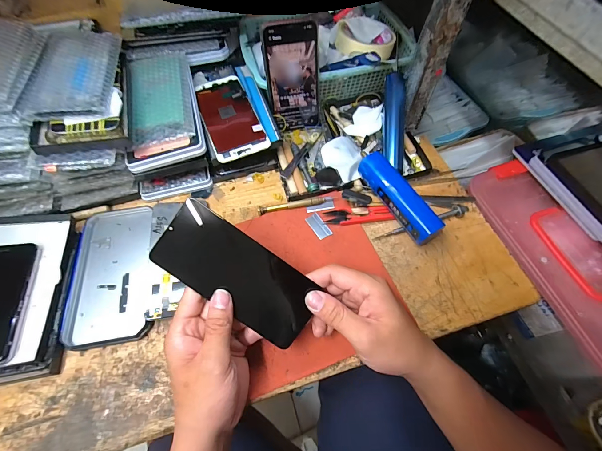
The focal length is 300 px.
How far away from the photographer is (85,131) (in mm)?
341

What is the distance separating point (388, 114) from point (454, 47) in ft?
1.561

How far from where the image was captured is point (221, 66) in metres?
0.474

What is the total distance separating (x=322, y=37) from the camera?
0.484m

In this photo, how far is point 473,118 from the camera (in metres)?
0.611

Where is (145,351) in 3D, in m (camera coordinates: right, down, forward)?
(-0.172, 0.139, 0.329)

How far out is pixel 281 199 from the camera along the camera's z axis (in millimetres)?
422

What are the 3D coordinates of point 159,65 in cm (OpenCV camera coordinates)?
(-20.3, -22.9, 42.7)

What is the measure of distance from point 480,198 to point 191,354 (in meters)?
0.445

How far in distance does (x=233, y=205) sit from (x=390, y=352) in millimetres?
275

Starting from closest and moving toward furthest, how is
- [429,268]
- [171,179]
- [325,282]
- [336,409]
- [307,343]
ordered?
1. [325,282]
2. [307,343]
3. [429,268]
4. [171,179]
5. [336,409]

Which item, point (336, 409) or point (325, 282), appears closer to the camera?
point (325, 282)

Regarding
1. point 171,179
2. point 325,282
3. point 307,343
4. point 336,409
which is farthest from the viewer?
point 336,409

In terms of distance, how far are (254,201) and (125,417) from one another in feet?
0.924

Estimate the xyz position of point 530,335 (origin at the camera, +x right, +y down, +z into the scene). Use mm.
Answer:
(342, 164, 444)

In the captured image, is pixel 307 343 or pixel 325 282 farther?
pixel 307 343

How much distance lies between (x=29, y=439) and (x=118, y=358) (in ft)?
0.316

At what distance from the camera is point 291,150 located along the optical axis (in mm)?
447

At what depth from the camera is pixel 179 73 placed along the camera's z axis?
0.420 m

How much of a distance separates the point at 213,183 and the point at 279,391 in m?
0.287

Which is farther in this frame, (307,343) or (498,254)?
(498,254)

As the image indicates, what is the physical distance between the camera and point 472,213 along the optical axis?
0.404 metres

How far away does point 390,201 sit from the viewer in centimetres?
37.9
